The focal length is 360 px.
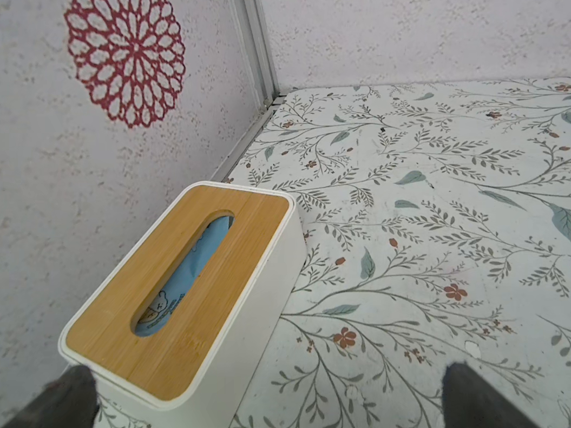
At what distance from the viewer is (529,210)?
0.323m

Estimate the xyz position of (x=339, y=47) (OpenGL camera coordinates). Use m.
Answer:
(0.087, 0.255, -0.573)

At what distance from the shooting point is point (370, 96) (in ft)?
1.745

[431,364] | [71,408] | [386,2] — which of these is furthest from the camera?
[386,2]

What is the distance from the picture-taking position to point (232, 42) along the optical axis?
569mm

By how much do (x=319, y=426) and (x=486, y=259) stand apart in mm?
176

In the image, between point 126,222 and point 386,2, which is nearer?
point 126,222

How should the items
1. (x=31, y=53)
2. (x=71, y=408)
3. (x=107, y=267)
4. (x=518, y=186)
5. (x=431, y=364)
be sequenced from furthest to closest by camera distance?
(x=107, y=267) → (x=518, y=186) → (x=31, y=53) → (x=431, y=364) → (x=71, y=408)

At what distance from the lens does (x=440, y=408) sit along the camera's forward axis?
9.32 inches

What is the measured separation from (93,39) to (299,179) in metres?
0.259

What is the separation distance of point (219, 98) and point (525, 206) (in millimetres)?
423

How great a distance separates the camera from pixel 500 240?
309mm

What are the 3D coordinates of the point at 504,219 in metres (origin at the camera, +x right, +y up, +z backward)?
(0.189, -0.003, -0.322)

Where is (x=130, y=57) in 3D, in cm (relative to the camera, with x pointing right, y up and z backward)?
(-17.8, 16.8, -39.6)

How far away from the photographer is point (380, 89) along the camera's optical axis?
1.767ft

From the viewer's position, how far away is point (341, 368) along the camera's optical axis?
266mm

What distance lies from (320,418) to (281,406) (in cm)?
2.7

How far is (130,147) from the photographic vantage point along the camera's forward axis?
1.362 ft

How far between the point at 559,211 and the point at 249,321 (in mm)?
274

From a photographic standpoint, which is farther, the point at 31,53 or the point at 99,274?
the point at 99,274

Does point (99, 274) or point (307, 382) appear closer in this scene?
point (307, 382)

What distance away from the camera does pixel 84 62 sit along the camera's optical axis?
1.144 ft

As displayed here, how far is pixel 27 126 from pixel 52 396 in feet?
1.020
